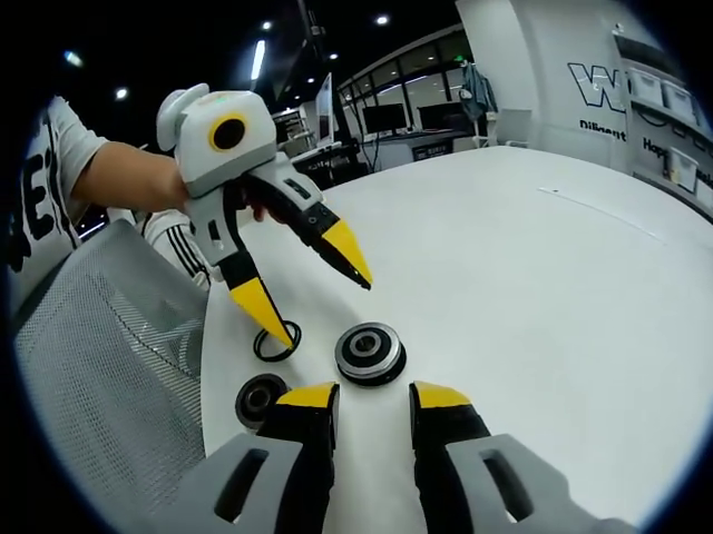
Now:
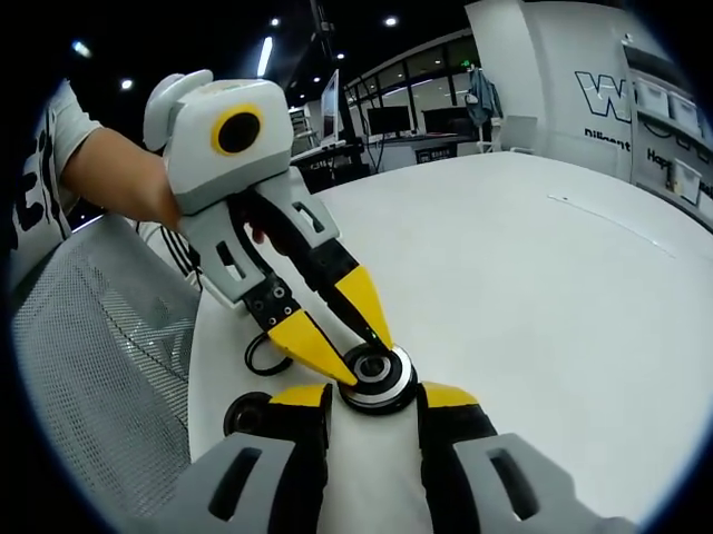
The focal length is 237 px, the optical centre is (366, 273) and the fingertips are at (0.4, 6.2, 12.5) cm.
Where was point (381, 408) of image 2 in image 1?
[372, 379]
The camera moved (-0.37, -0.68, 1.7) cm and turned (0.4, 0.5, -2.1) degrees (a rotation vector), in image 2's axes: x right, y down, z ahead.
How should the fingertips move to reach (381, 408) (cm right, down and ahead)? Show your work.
Same point in image 1: (372, 379)
Lens distortion: too large to triangulate
Depth by eye ≈ 10.8 cm
Right of the camera ≈ 0.8 cm
Down from the camera ≈ 7.0 cm
Offset = (right, down, depth) − fingertips = (0.8, 7.0, 10.8) − (0.4, 6.2, 12.5) = (0.4, 0.8, -1.7) cm
Between the fingers? yes
